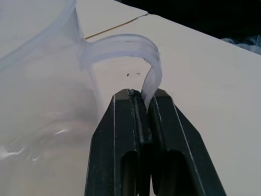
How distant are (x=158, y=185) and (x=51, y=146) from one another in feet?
0.33

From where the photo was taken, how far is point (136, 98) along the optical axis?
2.88 inches

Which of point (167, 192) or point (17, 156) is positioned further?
point (17, 156)

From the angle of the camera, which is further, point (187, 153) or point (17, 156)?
point (17, 156)

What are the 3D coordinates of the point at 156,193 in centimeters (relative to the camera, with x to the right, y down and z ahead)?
(0.8, 3.0, 6.2)

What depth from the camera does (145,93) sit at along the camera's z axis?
0.07m

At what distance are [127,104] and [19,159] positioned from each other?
0.355ft

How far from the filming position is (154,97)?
7.1cm

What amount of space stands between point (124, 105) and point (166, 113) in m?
0.01

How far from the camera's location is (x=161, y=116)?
0.06 metres

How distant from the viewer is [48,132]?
14.3 centimetres

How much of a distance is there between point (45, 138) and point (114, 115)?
0.10 meters

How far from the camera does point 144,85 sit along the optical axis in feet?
0.25

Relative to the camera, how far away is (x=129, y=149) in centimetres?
5.5

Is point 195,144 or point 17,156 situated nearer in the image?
point 195,144

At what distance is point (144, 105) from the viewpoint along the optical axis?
0.07m

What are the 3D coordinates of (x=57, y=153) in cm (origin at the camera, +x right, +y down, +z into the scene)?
(-5.1, 3.9, 13.3)

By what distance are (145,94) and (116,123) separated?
18 mm

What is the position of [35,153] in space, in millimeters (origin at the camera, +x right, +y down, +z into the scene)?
(-68, 39, 135)

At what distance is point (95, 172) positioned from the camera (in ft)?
0.17
